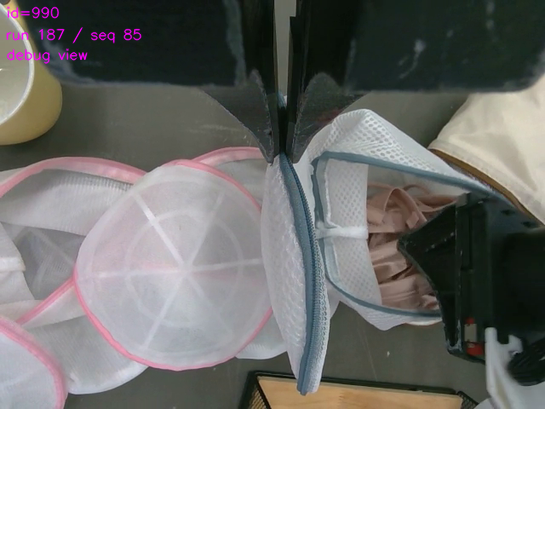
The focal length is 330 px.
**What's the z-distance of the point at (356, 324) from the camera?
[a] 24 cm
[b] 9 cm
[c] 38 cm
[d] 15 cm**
[c]

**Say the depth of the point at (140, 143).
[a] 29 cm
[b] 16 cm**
[a]

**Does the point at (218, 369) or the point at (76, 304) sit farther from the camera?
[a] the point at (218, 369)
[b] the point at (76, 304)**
[a]

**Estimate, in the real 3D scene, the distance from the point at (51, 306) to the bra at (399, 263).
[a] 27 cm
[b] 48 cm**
[a]

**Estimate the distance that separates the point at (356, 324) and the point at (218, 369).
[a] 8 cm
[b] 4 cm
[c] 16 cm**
[c]

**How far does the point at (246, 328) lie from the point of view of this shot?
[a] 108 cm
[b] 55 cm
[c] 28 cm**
[c]

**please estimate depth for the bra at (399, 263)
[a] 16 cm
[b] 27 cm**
[b]

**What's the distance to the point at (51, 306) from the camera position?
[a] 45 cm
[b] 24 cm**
[b]

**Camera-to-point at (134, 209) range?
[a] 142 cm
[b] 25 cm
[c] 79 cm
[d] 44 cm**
[b]

